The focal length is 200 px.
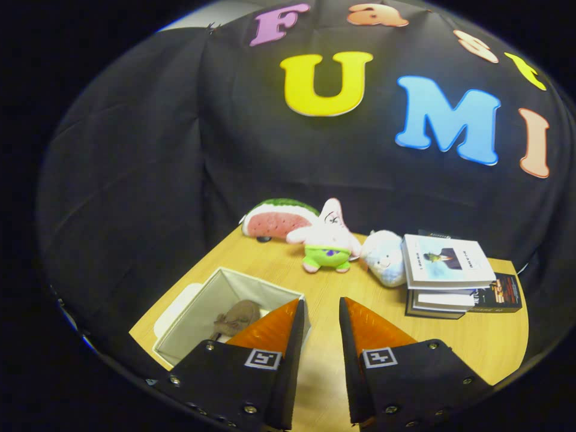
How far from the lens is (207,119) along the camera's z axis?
79.5 centimetres

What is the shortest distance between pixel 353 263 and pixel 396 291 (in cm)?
17.1

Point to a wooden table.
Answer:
[476,342]

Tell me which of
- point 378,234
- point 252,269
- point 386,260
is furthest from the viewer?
point 252,269

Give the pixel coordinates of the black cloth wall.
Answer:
(133, 156)

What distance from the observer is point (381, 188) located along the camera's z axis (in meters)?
0.62

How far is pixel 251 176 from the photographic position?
846mm

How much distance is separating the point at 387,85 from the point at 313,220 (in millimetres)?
582

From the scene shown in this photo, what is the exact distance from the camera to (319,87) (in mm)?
545

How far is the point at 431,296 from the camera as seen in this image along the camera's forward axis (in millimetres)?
329

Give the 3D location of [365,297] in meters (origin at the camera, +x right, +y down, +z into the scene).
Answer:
(0.197, 0.247, 0.448)

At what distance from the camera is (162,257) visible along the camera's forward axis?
824mm

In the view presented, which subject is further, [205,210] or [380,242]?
[205,210]

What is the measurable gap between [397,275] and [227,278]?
40.7 centimetres

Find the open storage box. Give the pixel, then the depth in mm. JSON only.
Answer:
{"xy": [218, 297], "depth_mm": 376}

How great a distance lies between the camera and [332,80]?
0.51m

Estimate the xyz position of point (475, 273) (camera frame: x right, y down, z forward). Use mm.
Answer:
(428, 153, 283)

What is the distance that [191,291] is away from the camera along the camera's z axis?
0.52 m

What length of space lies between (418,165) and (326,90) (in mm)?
436

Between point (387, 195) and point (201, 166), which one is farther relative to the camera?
point (201, 166)
